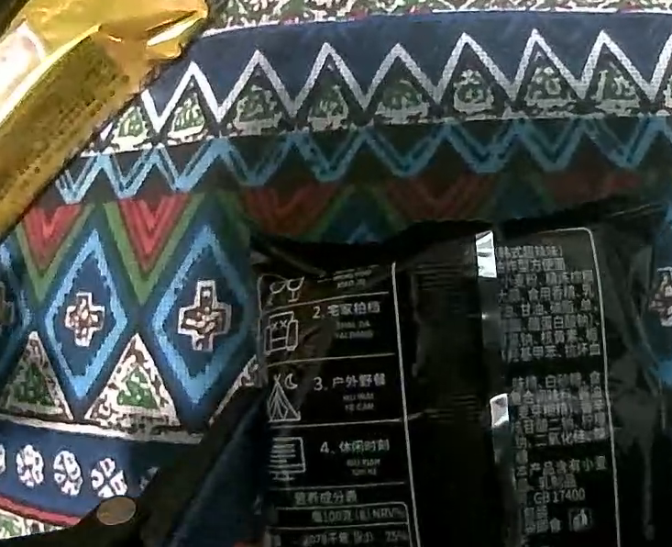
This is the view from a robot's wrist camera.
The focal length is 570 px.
The camera depth at pixel (x=54, y=522) is 14.2cm.
The direct distance between pixel (x=111, y=529) and pixel (x=54, y=522) works out to 8.9cm.
From where the picture was taken, pixel (x=146, y=541) is about 7.5cm away.
From the viewpoint of this photo, pixel (x=267, y=409) is 11.1cm away.
Pixel (x=174, y=537) appears at a camera distance of 7.6cm.
The z-distance from the camera to pixel (x=111, y=529) is 7.7cm.
The 3D distance between pixel (x=146, y=541) and pixel (x=267, y=409) comes to 4.1cm.
